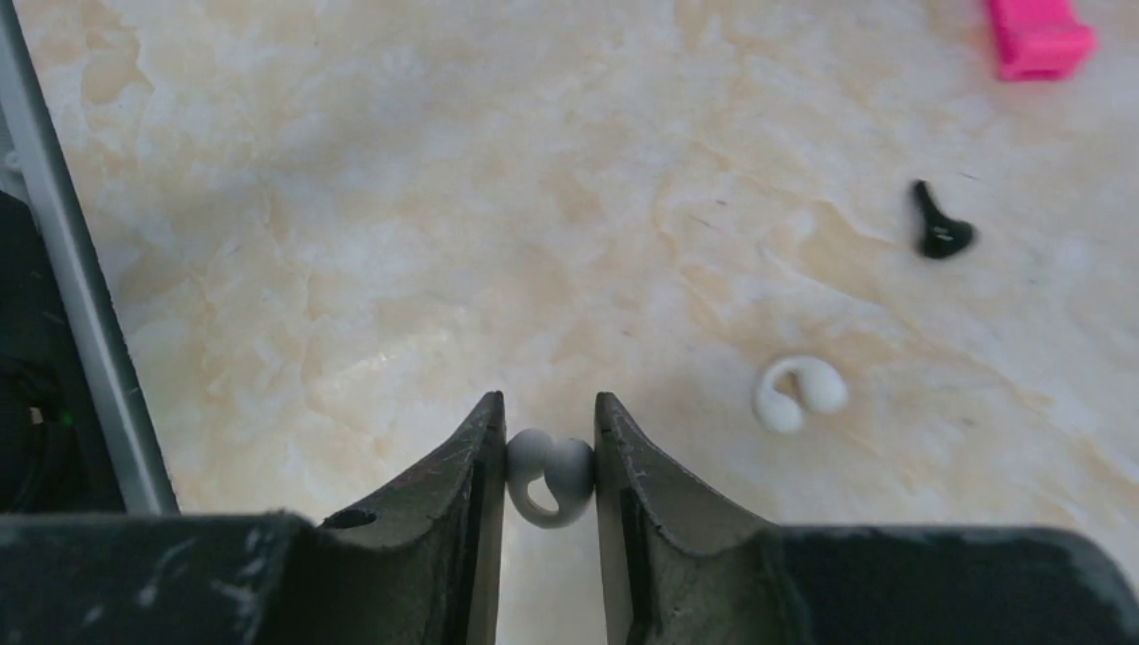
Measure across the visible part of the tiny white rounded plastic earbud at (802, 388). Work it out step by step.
True size ≈ 2.8 cm
Edge pixels: (755, 411), (836, 372)
Apparent size = √((836 - 755)² + (411 - 372)²) = 90 px
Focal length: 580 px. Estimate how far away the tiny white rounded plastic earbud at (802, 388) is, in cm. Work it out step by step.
Depth = focal length × true size / apparent size = 580 × 2.8 / 90 = 18.0 cm
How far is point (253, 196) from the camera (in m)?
0.224
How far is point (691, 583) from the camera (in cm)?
4.6
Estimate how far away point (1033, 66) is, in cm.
21.2
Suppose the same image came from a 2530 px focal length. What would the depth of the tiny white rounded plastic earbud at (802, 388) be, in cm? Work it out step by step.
Depth = focal length × true size / apparent size = 2530 × 2.8 / 90 = 78.7 cm
